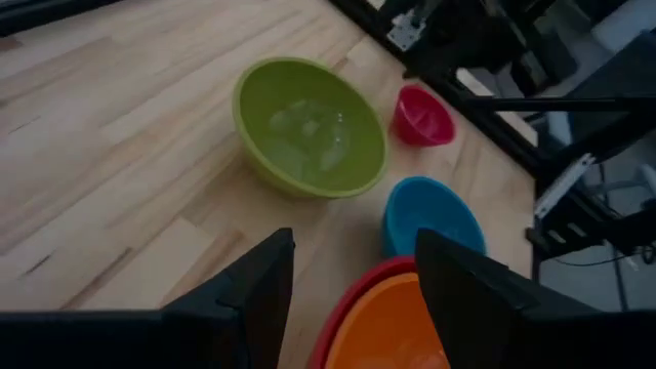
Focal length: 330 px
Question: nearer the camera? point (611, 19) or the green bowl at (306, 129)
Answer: green bowl at (306, 129)

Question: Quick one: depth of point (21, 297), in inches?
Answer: 9.8

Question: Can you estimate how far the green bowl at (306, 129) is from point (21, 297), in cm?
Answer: 32.7

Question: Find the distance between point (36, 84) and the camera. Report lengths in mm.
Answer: 326

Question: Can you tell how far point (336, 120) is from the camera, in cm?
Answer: 45.6

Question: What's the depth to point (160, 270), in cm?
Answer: 30.2

